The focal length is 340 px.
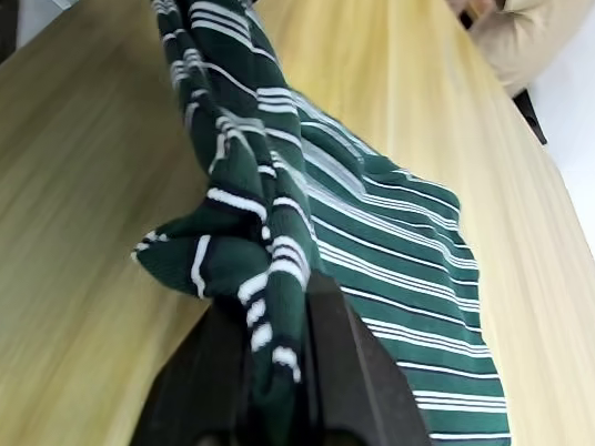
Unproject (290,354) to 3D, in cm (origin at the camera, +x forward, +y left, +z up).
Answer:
(6.1, 0.1, -2.5)

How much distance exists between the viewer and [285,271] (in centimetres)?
6.9

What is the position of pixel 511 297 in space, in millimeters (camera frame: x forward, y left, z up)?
(365, -227, -80)

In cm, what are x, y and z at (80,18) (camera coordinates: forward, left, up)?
(17.9, 11.4, 10.7)

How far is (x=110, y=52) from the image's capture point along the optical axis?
18.0 centimetres

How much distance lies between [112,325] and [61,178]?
6.5 centimetres

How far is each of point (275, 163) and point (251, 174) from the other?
0.051 ft

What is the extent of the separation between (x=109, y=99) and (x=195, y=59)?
80mm

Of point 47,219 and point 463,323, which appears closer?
point 47,219

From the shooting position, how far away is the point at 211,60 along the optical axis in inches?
4.59

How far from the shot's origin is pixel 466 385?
0.701 ft

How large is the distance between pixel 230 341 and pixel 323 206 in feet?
0.48

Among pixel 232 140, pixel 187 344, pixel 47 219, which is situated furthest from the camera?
pixel 47 219

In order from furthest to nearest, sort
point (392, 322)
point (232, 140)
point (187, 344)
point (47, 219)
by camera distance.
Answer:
point (392, 322), point (47, 219), point (232, 140), point (187, 344)

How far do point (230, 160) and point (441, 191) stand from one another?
0.27 metres

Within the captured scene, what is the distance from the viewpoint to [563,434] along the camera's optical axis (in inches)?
12.38

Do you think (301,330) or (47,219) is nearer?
(301,330)

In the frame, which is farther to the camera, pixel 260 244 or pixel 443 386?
pixel 443 386

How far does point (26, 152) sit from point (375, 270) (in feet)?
0.60

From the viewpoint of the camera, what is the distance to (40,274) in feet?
0.38

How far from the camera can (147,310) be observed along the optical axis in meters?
0.13

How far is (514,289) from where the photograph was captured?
38.2 cm

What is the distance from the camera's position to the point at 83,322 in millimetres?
118
